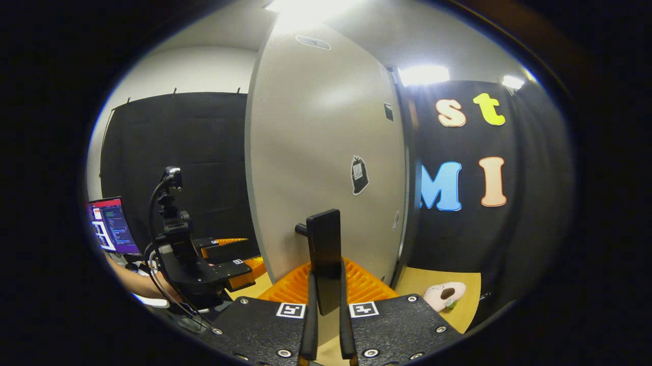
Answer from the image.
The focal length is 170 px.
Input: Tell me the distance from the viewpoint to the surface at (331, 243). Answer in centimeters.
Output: 11.6 cm.
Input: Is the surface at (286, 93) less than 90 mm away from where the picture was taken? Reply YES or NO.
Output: NO.
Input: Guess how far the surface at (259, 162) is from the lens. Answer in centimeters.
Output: 10.0 cm.
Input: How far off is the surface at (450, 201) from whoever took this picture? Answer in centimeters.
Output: 70.3 cm.
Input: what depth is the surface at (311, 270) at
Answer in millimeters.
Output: 109 mm.
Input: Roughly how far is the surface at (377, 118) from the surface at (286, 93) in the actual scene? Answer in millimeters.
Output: 172 mm.
